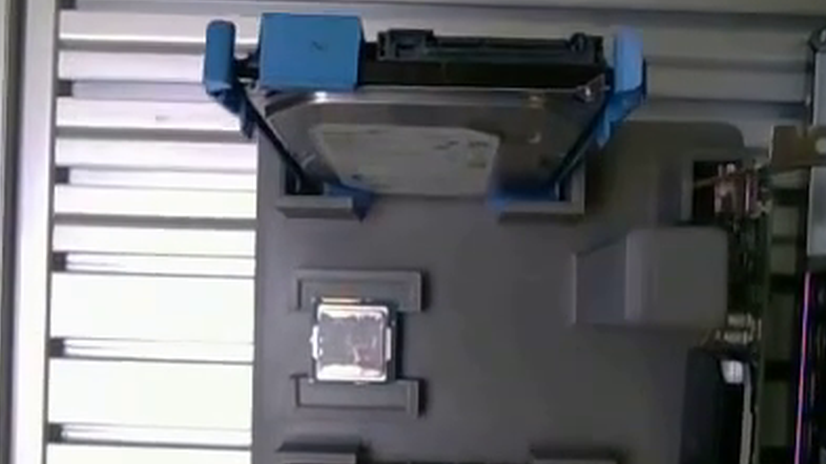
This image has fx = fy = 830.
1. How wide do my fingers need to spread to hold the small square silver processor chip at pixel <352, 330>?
It's about 3.5 centimeters across.
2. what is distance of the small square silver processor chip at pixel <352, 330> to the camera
Maybe 35.9 centimeters.
